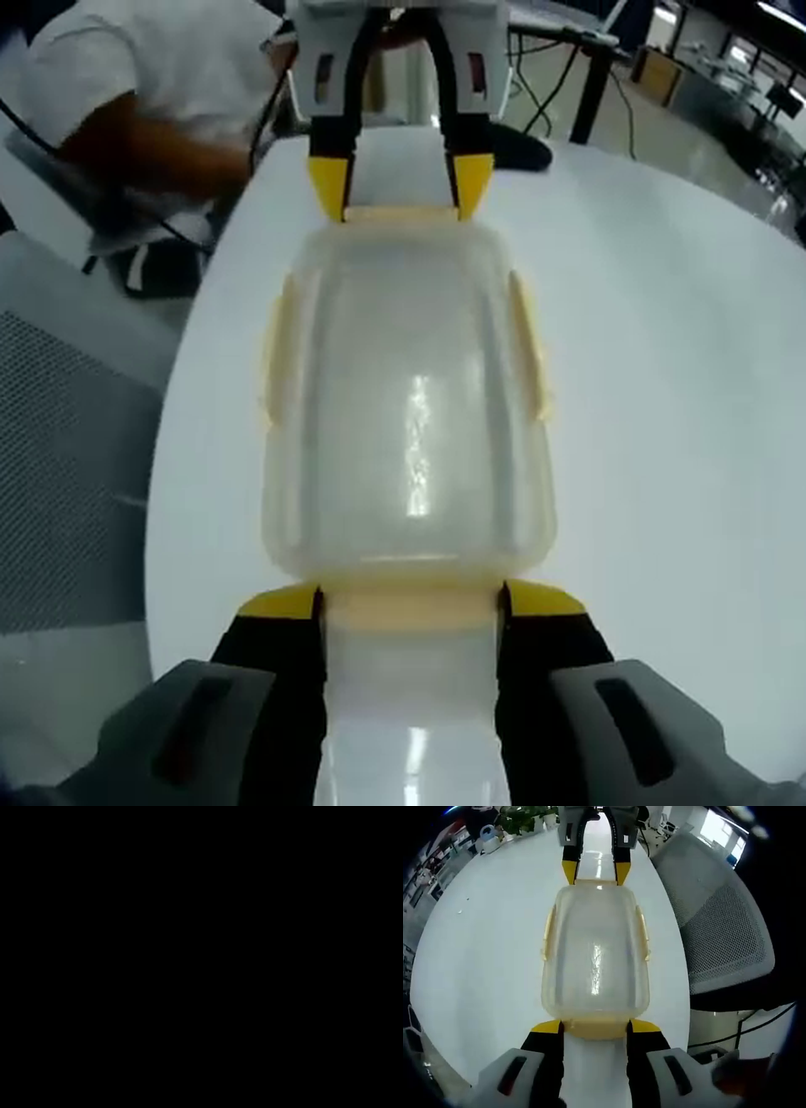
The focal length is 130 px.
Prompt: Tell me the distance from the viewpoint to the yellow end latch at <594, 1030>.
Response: 0.109 m

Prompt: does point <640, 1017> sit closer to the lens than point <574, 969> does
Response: no

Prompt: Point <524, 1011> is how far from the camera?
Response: 0.155 m

